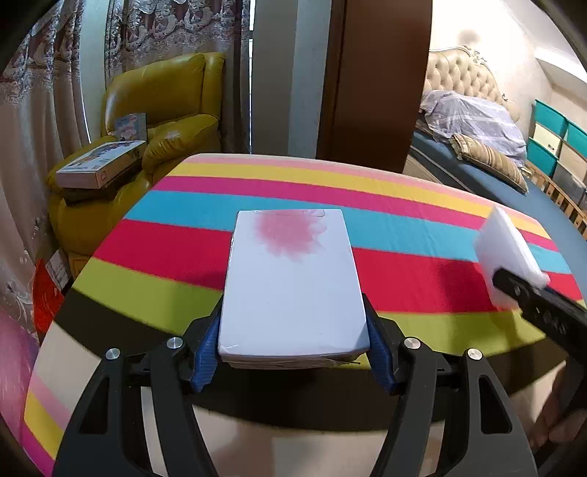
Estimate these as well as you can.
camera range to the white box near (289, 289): 10.4 cm.
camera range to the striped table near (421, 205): 26.8 cm.
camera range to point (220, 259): 18.4 cm.
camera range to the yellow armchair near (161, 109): 93.9 cm.
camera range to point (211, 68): 94.4 cm.
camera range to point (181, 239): 20.0 cm.
